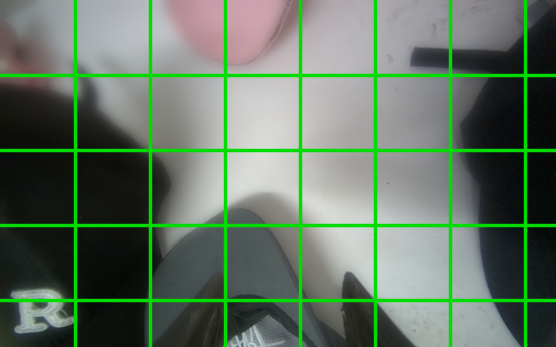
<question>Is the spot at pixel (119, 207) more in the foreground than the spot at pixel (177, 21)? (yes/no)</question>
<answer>Yes</answer>
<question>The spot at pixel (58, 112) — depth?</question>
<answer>I'd say 142 millimetres.</answer>
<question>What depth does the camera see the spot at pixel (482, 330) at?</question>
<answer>It's about 142 millimetres away.</answer>
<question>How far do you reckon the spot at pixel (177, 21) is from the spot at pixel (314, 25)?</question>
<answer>148 millimetres</answer>
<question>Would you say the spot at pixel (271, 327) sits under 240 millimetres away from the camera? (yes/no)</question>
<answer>Yes</answer>
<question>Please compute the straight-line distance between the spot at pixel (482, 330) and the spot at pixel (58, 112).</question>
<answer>I get 344 millimetres.</answer>
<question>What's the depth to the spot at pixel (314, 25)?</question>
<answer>The camera is 205 millimetres from the spot at pixel (314, 25).</answer>
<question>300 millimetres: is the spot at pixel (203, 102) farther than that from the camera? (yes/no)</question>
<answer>No</answer>
